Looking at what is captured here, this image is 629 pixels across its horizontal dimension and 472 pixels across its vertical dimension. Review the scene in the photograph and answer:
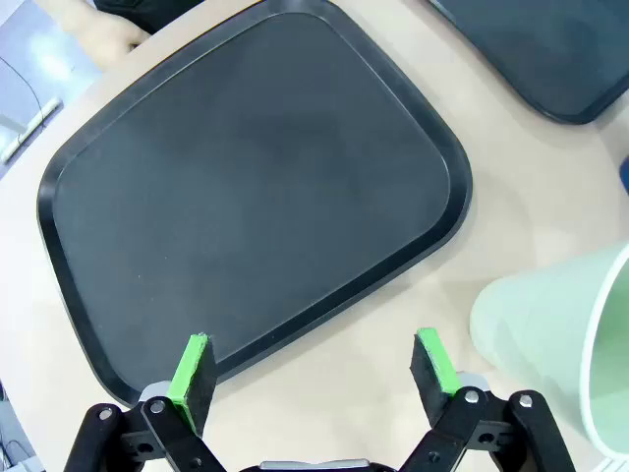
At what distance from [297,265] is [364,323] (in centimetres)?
6.3

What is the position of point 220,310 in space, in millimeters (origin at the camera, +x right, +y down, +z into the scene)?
(-69, 51, 256)

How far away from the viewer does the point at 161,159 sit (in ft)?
0.911

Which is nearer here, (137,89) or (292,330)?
(292,330)

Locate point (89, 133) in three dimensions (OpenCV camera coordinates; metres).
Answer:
(-0.219, -0.106, 0.288)

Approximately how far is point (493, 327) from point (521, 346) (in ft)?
0.147

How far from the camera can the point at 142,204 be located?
274 mm

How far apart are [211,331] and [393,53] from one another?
0.891 feet

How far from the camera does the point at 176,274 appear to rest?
0.864ft

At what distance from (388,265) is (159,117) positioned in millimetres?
231

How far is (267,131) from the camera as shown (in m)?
0.270

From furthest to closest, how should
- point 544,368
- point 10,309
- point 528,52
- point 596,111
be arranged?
point 10,309 > point 528,52 > point 596,111 > point 544,368

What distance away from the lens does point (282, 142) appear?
0.267 metres

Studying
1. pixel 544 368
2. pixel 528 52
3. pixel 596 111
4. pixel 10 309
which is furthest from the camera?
pixel 10 309

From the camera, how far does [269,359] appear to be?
252 millimetres

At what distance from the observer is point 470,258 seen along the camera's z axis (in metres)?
0.244

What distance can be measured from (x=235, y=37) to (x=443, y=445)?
1.102 ft

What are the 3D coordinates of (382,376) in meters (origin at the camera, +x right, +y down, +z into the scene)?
(0.050, 0.097, 0.242)

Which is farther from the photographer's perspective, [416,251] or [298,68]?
[298,68]

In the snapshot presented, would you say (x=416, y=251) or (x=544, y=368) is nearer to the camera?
(x=544, y=368)

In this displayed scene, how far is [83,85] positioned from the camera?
1.374 meters

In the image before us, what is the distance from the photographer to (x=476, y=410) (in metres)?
0.084

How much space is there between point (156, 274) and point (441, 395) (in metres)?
0.236
